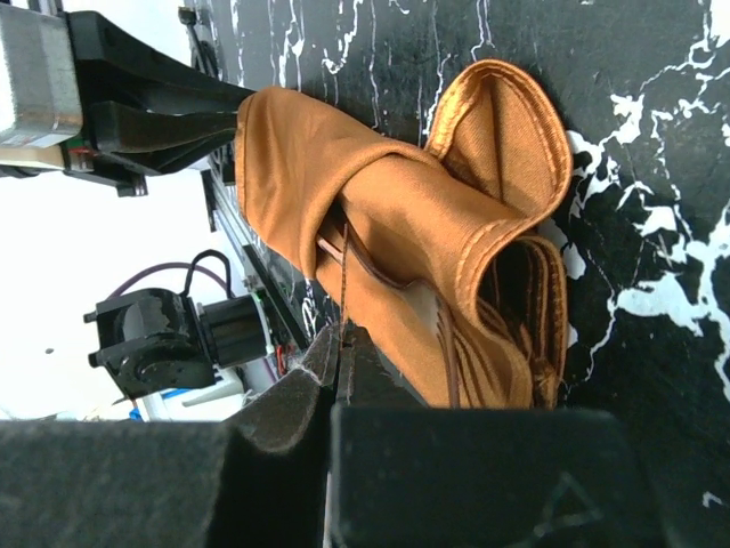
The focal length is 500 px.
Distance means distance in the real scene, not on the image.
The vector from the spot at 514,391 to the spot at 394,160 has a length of 8 centimeters.
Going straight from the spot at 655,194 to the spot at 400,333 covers 10 centimeters.
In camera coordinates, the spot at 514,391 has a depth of 13 centimeters.
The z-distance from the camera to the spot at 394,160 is 16 centimeters.
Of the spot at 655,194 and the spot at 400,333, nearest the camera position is the spot at 655,194.
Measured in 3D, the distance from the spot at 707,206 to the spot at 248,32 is 32 centimeters.
